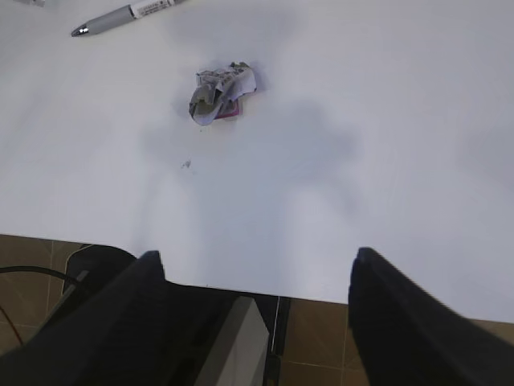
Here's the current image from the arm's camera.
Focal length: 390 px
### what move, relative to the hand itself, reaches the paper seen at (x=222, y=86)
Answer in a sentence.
The gripper-frame move from the fingertips to the paper seen at (x=222, y=86) is 2.0 cm to the left, 1.5 cm up and 19.2 cm forward.

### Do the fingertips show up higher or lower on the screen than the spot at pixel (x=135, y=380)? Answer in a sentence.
In the photo, the fingertips appear higher than the spot at pixel (x=135, y=380).

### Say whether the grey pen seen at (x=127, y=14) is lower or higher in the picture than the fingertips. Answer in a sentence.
The grey pen seen at (x=127, y=14) is higher in the picture.

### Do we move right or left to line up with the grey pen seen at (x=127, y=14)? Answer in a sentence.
With the gripper as reference, the grey pen seen at (x=127, y=14) sits to the left.

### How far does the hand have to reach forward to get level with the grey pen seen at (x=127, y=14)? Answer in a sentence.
For the fingertips to be even with the grey pen seen at (x=127, y=14), the arm must advance 24.7 cm.

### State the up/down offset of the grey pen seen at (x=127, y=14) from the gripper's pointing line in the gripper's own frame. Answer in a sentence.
Viewed through the wrist-mounted camera, the grey pen seen at (x=127, y=14) is displaced vertically from the gripper's boresight by 6.1 cm up.

